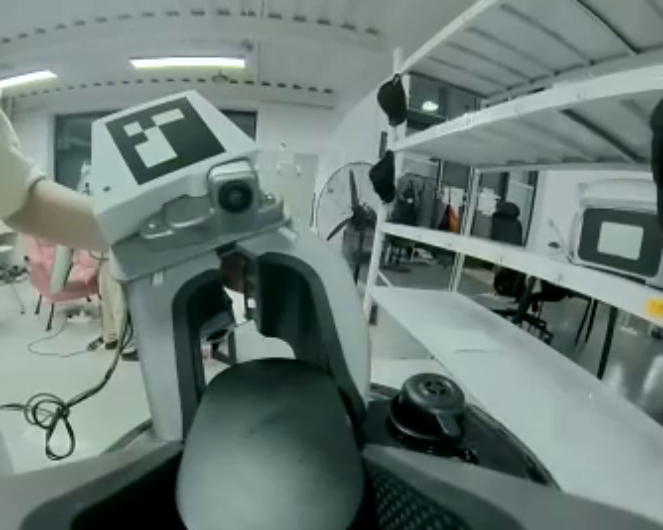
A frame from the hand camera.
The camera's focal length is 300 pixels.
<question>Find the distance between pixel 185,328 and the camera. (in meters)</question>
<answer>approximately 0.128 m</answer>
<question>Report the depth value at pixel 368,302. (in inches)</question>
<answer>approximately 71.6 in</answer>
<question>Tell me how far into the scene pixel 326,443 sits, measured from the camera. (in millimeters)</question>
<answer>approximately 82 mm</answer>
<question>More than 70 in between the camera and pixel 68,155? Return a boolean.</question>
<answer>true</answer>
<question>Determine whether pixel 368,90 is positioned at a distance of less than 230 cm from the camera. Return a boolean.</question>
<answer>false</answer>
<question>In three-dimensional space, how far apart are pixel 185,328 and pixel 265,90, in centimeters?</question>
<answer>approximately 498.2 cm</answer>
